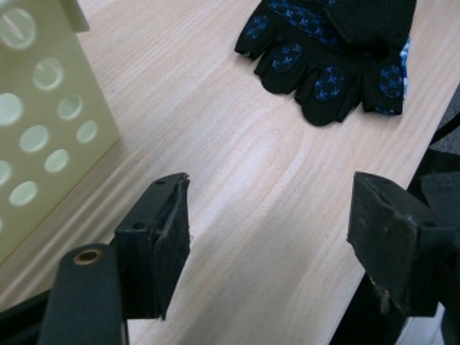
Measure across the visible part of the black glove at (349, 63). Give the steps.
Real size: about 7.4 cm
Opposite edges: (259, 63), (406, 63)
Apparent size = 406 - 259 = 147 px
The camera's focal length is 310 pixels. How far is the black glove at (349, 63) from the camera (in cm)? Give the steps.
Depth = focal length * real size / apparent size = 310 * 7.4 / 147 = 15.6 cm
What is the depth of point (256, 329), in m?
0.111
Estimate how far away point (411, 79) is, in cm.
16.8
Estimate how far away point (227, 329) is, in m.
0.110
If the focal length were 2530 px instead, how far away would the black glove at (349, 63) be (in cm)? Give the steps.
Depth = focal length * real size / apparent size = 2530 * 7.4 / 147 = 127.4 cm
